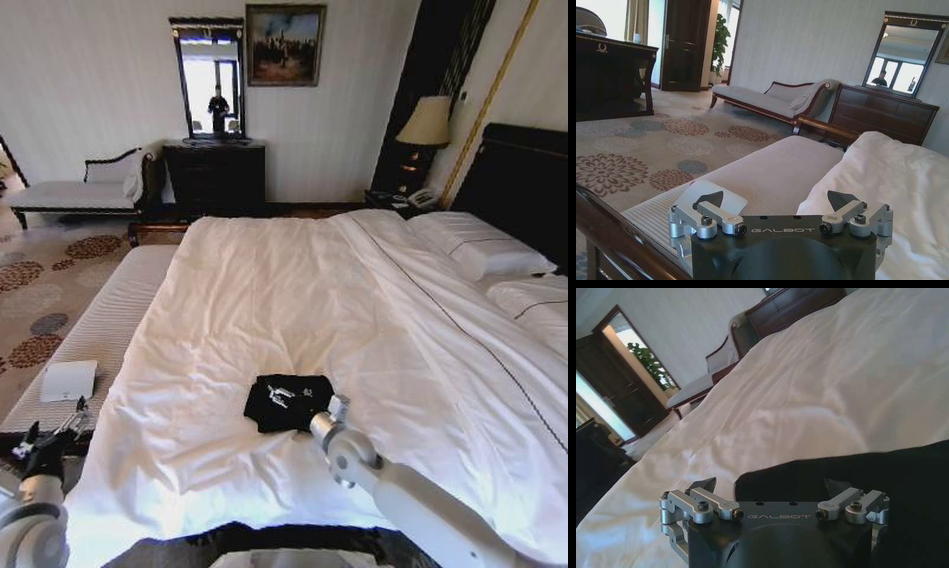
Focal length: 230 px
how far away is the spot at pixel column 754, row 24 from the camera in this shot
A rough figure will do. Answer: Its depth is about 385 cm.
how far away is the chaise seen at column 768, row 99 from the camera in this shot
A rough figure will do. Answer: About 349 cm from the camera.
In terms of distance to the camera, which is greater: the spot at pixel column 747, row 58 or the spot at pixel column 907, row 102? Answer: The spot at pixel column 747, row 58 lies farther out.
Looking at this photo, what's the depth of the spot at pixel column 596, row 24? A rough figure will do. Answer: About 301 cm.
How far away does the spot at pixel column 815, row 174 sit from the point where this was shot? A rough figure will do. Answer: The depth is 116 cm.
Estimate how far the spot at pixel column 662, row 28 lies from the spot at pixel column 815, row 174 in the physical scene. A rough figure will do. Answer: They're about 384 cm apart.
